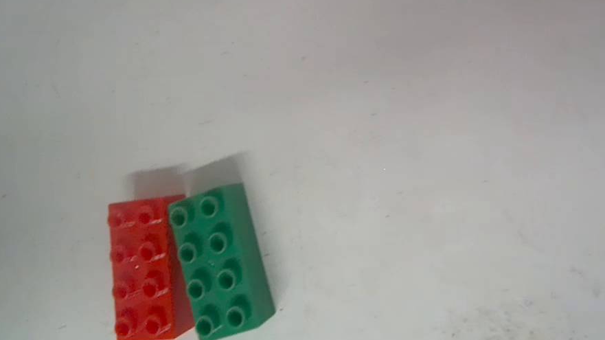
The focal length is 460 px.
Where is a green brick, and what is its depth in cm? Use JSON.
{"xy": [218, 251], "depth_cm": 21.2}
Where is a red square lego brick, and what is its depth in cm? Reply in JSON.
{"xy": [154, 314], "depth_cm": 22.0}
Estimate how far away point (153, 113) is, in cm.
24.9
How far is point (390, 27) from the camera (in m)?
0.225
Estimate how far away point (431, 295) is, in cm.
21.4
